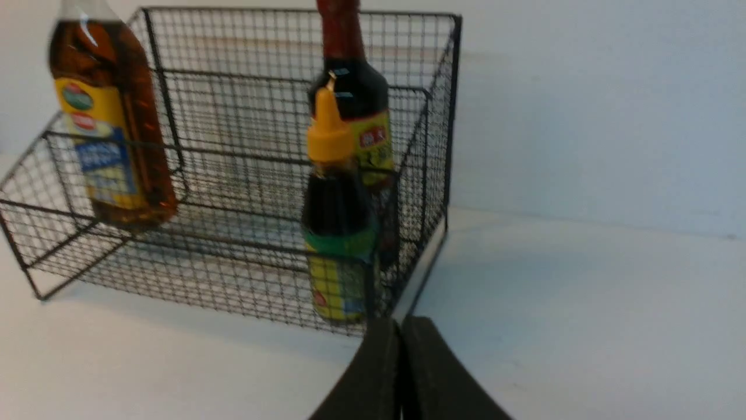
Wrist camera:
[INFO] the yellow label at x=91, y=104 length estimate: 4.8 inches
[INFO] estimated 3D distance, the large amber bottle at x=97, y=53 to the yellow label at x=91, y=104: 1.8 inches
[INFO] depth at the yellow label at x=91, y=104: 19.1 inches
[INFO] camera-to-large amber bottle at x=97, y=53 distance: 18.6 inches
